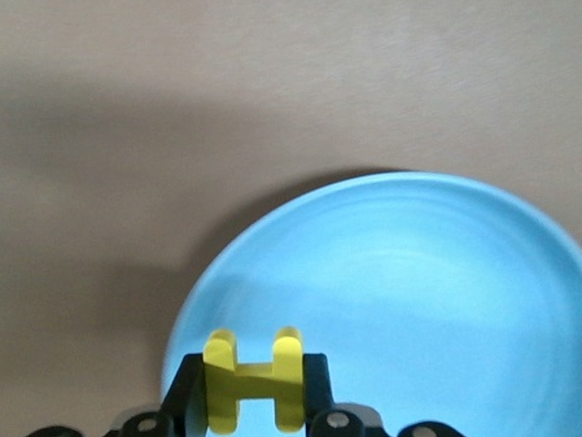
In three-dimensional space, how far apart are the point at <362, 237> and the point at <520, 388>? Measure in centimetres. -> 11.0
how far is the point at <224, 175> from the point at <449, 200> in real life
Measure in centimetres. -> 9.5
Tell me how far into the scene the point at <520, 388> sits, measured from the camera. Measure in centimetres. -> 24.2
